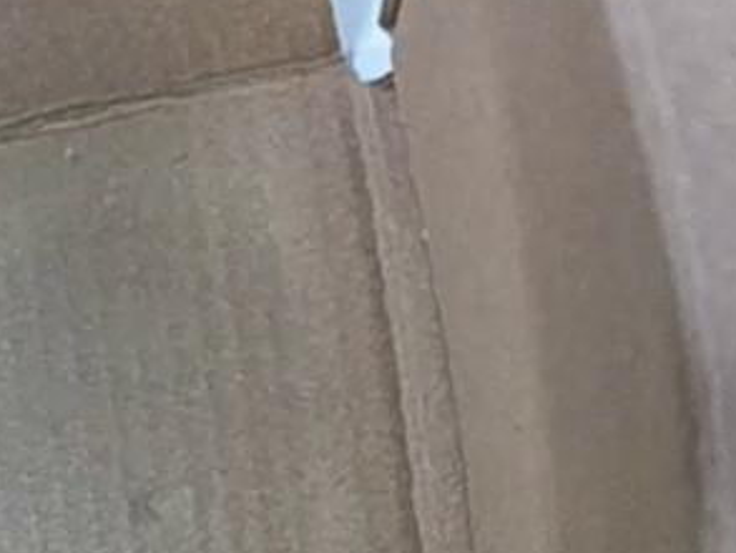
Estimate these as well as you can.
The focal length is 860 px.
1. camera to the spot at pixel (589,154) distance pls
About 0.045m from the camera.
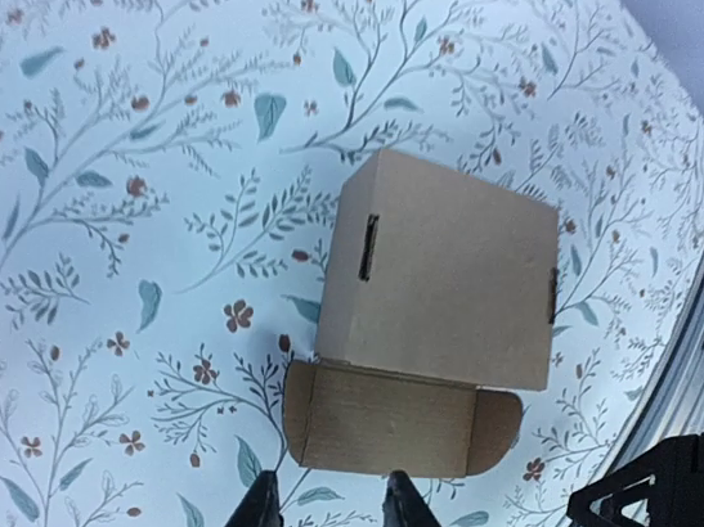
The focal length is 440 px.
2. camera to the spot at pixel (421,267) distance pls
About 0.196m from the camera.
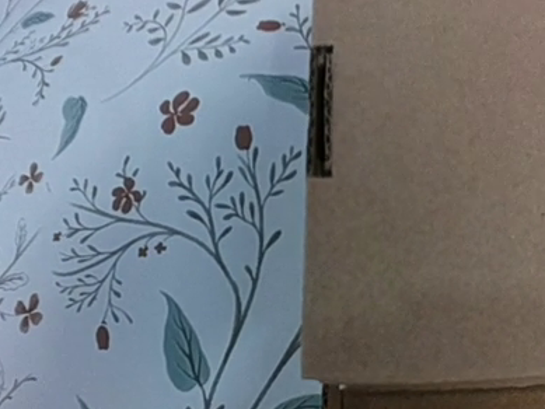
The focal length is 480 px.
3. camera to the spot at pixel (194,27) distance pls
About 0.187m from the camera.
